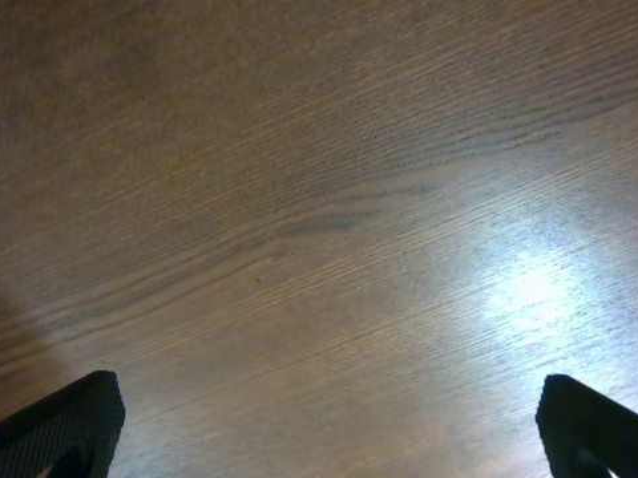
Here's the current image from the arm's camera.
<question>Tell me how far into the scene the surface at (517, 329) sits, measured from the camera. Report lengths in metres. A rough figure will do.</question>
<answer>About 0.29 metres from the camera.</answer>
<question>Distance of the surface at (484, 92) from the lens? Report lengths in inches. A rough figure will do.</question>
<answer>That's 9 inches.</answer>
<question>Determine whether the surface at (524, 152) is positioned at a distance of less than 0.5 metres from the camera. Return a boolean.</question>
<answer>true</answer>
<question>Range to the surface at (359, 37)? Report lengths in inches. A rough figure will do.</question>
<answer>Around 9 inches.</answer>
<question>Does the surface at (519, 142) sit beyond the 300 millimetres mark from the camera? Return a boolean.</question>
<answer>false</answer>
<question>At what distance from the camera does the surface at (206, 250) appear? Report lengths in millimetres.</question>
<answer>It's roughly 258 millimetres from the lens.</answer>
